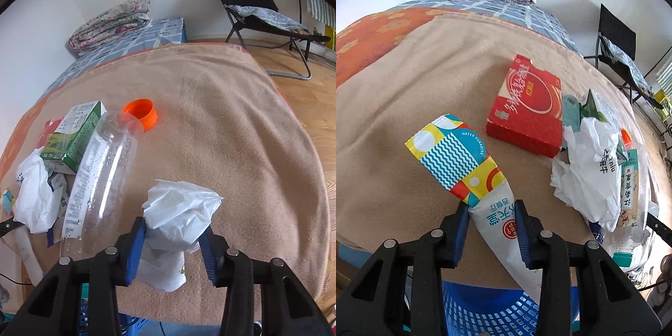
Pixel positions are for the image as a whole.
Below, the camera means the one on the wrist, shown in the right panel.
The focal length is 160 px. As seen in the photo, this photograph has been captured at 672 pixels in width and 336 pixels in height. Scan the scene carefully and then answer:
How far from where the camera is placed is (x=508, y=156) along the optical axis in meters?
0.155

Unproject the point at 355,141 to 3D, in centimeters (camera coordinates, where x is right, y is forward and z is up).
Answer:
(-13.9, 10.0, 2.4)

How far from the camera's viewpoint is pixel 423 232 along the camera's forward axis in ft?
0.364

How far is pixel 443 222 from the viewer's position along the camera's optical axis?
0.086 metres

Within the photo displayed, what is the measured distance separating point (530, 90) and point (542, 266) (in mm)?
169

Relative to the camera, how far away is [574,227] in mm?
158

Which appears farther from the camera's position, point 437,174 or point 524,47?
point 524,47

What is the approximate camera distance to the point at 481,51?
206mm

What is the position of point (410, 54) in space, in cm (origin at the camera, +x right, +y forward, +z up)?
(-13.9, 16.3, 17.3)

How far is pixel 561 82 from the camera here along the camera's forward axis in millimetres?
243

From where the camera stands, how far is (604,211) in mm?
108

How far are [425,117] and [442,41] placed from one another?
17.9 centimetres

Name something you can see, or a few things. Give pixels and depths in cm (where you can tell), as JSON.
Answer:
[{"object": "blue basket", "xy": [489, 310]}, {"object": "long colourful wrapper", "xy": [463, 170], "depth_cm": 10.1}, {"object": "red box", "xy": [526, 108], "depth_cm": 15.2}, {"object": "clear bottle", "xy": [631, 186]}, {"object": "tan blanket", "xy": [386, 128], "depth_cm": 11.6}, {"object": "crumpled white bag", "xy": [590, 160], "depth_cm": 12.5}]

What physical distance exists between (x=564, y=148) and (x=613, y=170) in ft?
0.243

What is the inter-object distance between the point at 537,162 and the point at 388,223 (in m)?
0.154

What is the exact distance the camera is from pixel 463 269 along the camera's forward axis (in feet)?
0.374

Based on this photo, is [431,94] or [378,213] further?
[431,94]
